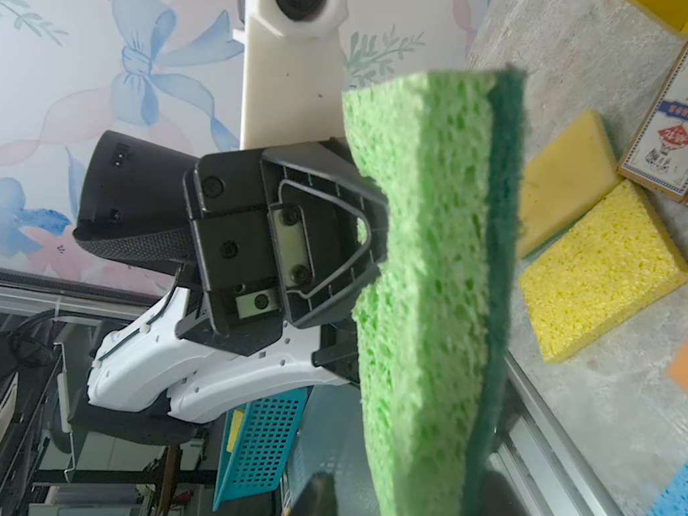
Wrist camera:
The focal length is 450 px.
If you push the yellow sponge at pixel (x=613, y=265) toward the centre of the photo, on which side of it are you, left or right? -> right
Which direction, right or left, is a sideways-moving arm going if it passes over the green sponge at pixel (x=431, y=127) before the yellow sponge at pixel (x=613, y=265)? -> right
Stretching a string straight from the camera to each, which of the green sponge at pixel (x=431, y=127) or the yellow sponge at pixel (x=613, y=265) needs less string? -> the green sponge
